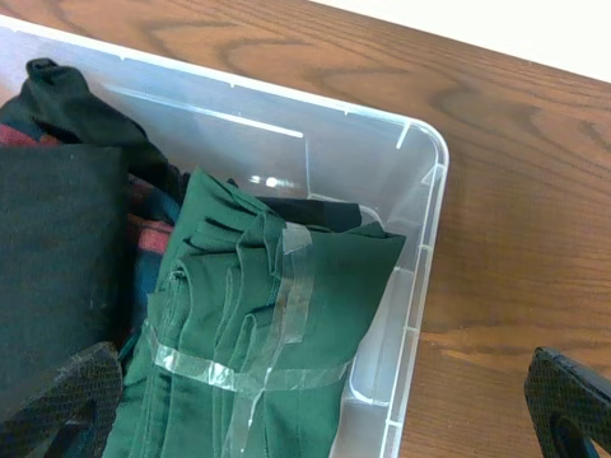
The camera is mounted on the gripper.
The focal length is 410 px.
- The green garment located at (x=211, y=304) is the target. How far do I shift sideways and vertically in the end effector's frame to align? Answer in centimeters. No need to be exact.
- You'd move 5 centimetres left and 5 centimetres down.
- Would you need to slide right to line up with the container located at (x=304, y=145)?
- No
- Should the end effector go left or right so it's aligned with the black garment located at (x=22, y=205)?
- Left, no doubt.
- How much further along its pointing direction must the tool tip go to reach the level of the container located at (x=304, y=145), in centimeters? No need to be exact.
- 25 centimetres in the pointing direction.
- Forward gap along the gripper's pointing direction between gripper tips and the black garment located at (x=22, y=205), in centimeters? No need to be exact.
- 14 centimetres along the approach axis.
